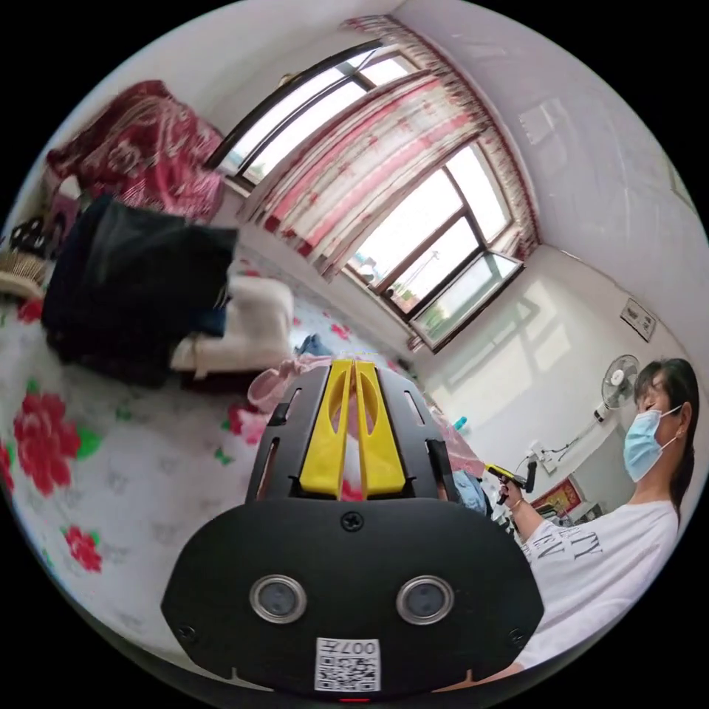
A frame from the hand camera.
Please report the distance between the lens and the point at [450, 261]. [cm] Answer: It's 213.0 cm away.
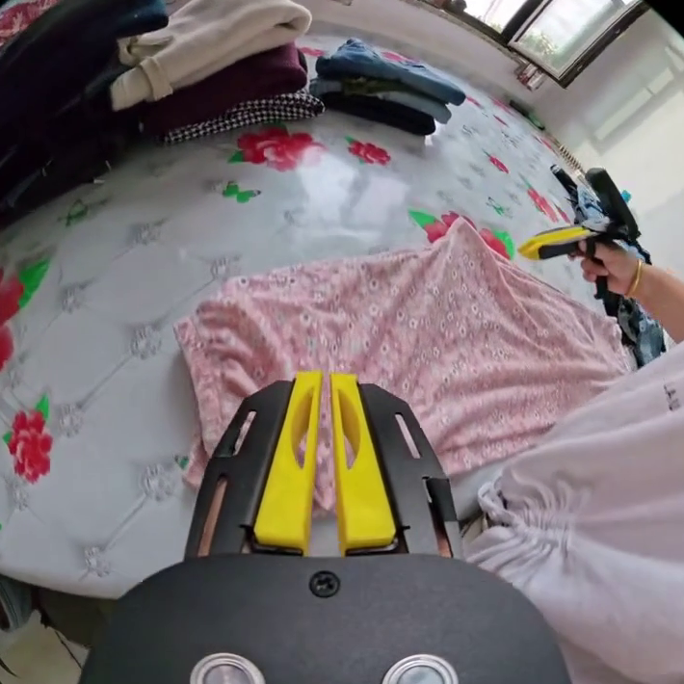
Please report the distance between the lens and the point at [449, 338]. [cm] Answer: It's 32.3 cm away.
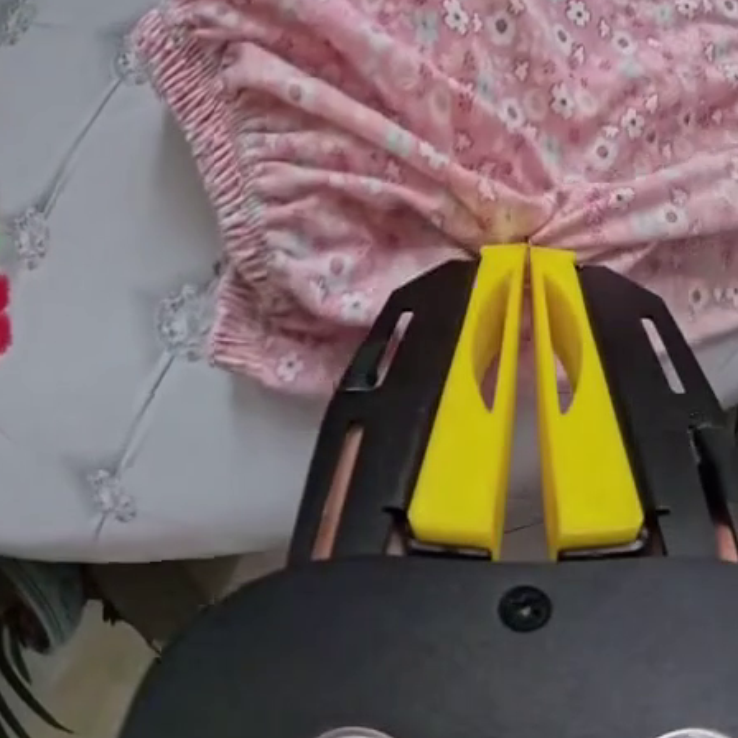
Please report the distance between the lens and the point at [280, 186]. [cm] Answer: It's 14.9 cm away.
